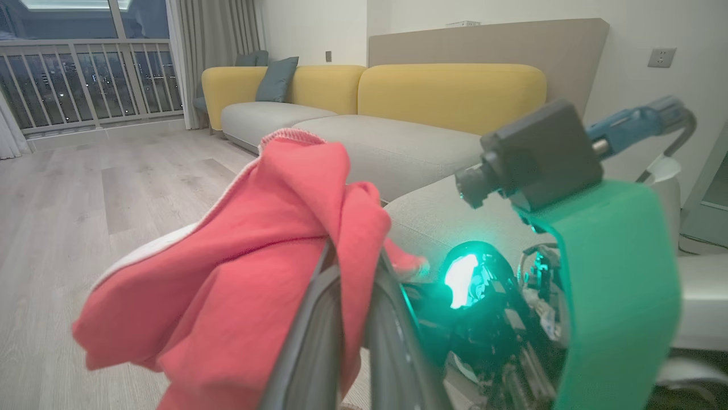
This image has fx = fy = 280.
Find the depth of the surface at (x=452, y=21).
Answer:
212 cm
Find the depth of the surface at (x=285, y=64).
Answer:
272 cm
Find the depth of the surface at (x=383, y=109).
Answer:
197 cm
Find the depth of the surface at (x=186, y=16).
Answer:
307 cm
Find the depth of the surface at (x=110, y=168).
Answer:
208 cm
Find the depth of the surface at (x=339, y=37).
Answer:
263 cm
The surface at (x=153, y=28): less than 500 cm from camera?
Answer:
yes
How much distance lies between the surface at (x=452, y=21) and the surface at (x=153, y=28), point to point?
Answer:
343 cm
